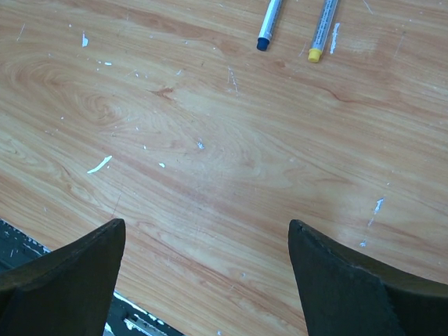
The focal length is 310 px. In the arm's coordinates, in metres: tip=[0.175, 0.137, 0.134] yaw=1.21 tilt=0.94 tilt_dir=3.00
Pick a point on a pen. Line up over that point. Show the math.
Pen: at (272, 12)
Where the gripper would land: (242, 213)
Offset right in the picture ≈ 0.028 m
Offset up in the picture ≈ 0.172 m
Picture right, in the arm's axes = (cos(yaw), sin(yaw)) = (cos(1.21), sin(1.21)) = (0.353, 0.936)
Picture up, in the arm's axes = (-sin(yaw), cos(yaw)) = (-0.936, 0.353)
Move = offset right × picture right + offset up × picture up = 0.028 × (0.353, 0.936) + 0.172 × (-0.936, 0.353) = (-0.151, 0.087) m
Goal = tip + move = (0.175, 0.137) + (-0.151, 0.087) = (0.024, 0.224) m
Length of the move = √((-0.151)² + 0.087²) = 0.174 m
Lined up before the move (within 0.02 m)? 0.174 ≥ 0.02, so no
